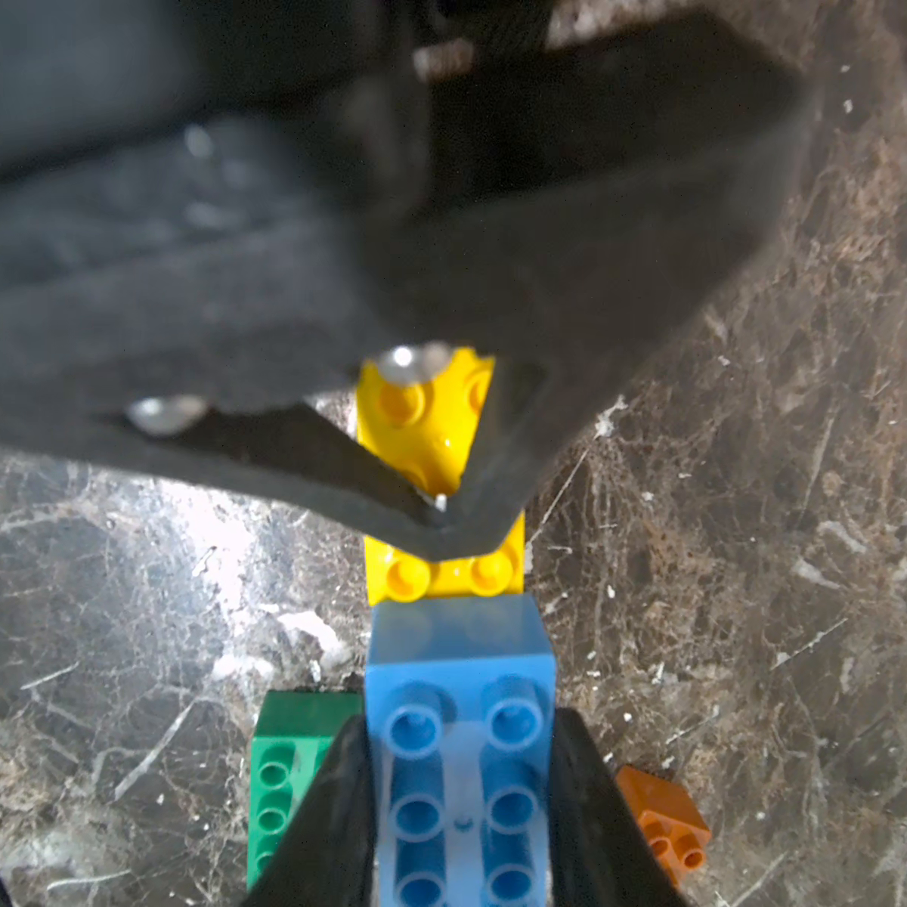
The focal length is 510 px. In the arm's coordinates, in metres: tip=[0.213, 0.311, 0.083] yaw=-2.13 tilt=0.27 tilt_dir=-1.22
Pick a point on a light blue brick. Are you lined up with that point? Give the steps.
Light blue brick: pixel (459, 683)
Spot straight below the gripper: (463, 743)
Error right in the picture ~ -0.001 m
Error up in the picture ~ 0.015 m
Picture right, in the arm's axes = (cos(yaw), sin(yaw)) = (cos(-2.13), sin(-2.13)) = (-0.531, -0.848)
Picture up, in the arm's axes = (-sin(yaw), cos(yaw)) = (0.848, -0.531)
Move = error right * picture right + error up * picture up = -0.001 * (-0.531, -0.848) + 0.015 * (0.848, -0.531) = (0.013, -0.007) m
Goal = tip + move = (0.213, 0.311) + (0.013, -0.007) = (0.226, 0.304) m
Length of the move = sqrt(0.013**2 + (-0.007)**2) = 0.015 m
Lined up (within 0.02 m)? 0.015 < 0.02, so yes
